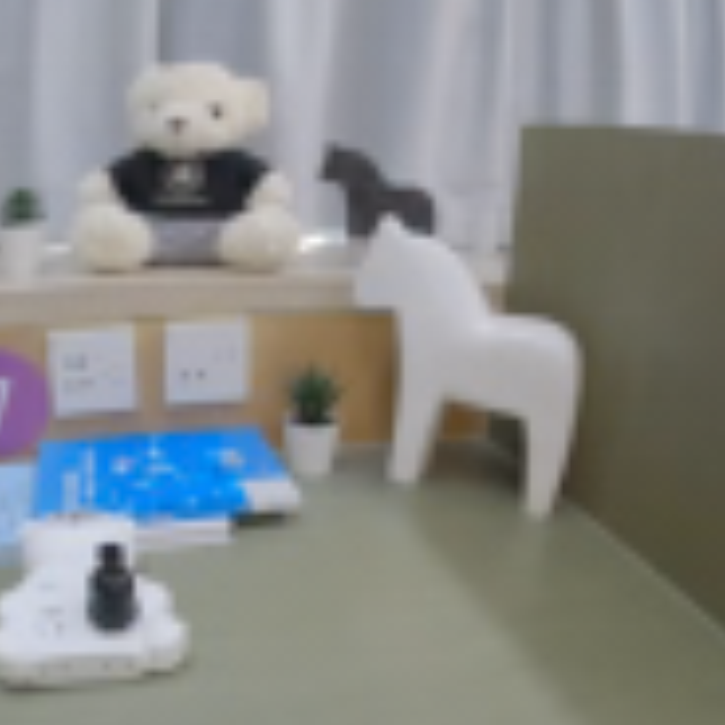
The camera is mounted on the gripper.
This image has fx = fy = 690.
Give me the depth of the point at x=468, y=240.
Approx. 129 centimetres
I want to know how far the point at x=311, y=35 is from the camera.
Approx. 100 centimetres
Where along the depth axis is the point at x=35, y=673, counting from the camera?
Approx. 36 centimetres
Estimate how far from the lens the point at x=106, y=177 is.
Approx. 72 centimetres
